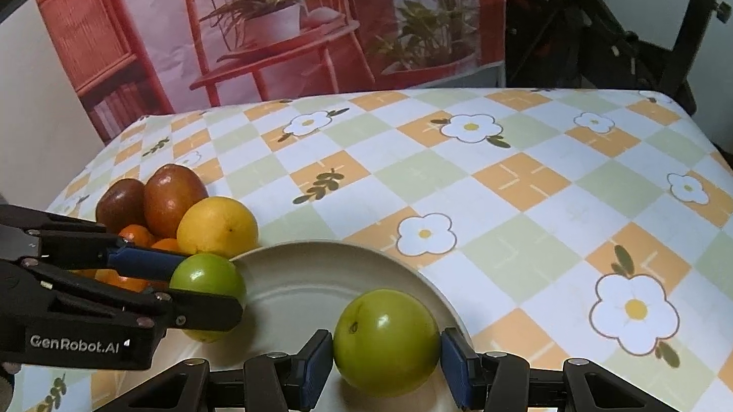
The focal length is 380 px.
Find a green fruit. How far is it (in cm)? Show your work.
Position in the image: (385, 335)
Edge pixels: (386, 289), (386, 396)
Span in the image = 396 - 289 = 107 px
Real span ≈ 4.0 cm
Depth = focal length · real span / span in the image = 380 · 4.0 / 107 = 14.2 cm
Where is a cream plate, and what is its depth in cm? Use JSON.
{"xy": [301, 285], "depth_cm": 22.3}
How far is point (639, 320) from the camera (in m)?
0.17
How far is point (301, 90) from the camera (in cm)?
93.7
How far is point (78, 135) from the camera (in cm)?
90.6
